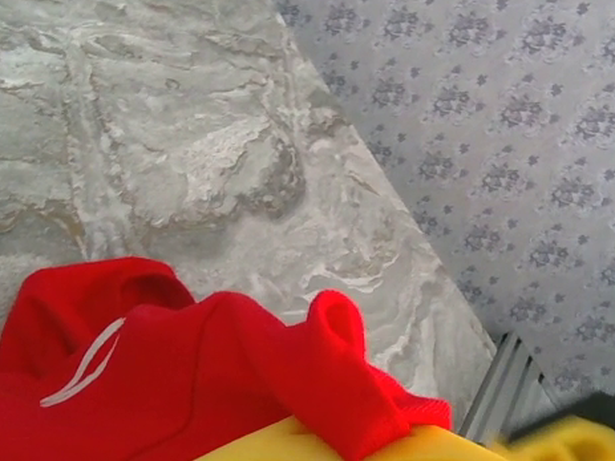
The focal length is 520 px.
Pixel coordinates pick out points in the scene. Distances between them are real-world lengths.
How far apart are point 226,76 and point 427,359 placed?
0.358m

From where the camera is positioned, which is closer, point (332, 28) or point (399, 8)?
point (399, 8)

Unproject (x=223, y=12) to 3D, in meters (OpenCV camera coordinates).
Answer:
(-0.090, -0.237, 0.576)

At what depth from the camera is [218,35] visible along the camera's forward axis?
55.3 centimetres

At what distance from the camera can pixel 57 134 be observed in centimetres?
37.8

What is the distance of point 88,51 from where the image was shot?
0.429 meters

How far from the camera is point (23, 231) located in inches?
13.09

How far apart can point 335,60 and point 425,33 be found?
0.436ft

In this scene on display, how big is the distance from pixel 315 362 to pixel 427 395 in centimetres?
47.1

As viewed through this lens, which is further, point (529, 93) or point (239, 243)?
point (529, 93)

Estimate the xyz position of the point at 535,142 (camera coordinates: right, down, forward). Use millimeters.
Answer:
(274, -105, 607)

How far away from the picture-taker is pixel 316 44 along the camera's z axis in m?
0.721

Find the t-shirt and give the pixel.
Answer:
(178, 377)

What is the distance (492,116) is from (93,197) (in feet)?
1.527

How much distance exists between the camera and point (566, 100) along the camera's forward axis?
1.880 feet

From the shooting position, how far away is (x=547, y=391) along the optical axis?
27.13 inches

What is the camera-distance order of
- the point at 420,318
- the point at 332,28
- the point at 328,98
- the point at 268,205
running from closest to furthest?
1. the point at 268,205
2. the point at 420,318
3. the point at 328,98
4. the point at 332,28

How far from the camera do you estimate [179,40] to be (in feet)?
1.667
